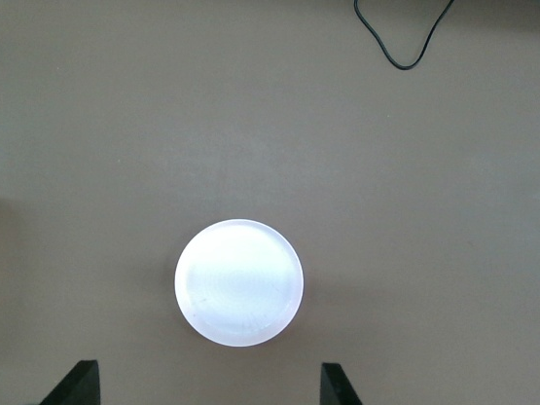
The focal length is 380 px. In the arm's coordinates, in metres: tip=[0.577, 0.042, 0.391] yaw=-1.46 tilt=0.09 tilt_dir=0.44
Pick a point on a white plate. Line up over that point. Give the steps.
White plate: at (239, 275)
Spot straight below the gripper: (237, 268)
Gap right in the picture ≈ 0.004 m
Gap up in the picture ≈ -0.010 m
Picture right, in the arm's axes = (cos(yaw), sin(yaw)) = (cos(-1.46), sin(-1.46)) = (0.111, -0.994)
Picture up, in the arm's axes = (-sin(yaw), cos(yaw)) = (0.994, 0.111)
Move = gap right · picture right + gap up · picture up = 0.004 · (0.111, -0.994) + (-0.010) · (0.994, 0.111) = (-0.009, -0.005) m
New position = tip + move = (0.577, 0.042) + (-0.009, -0.005) = (0.568, 0.037) m
Distance to move = √((-0.009)² + (-0.005)²) = 0.010 m
Lined up to begin with (within 0.02 m)? 0.010 < 0.02, so yes
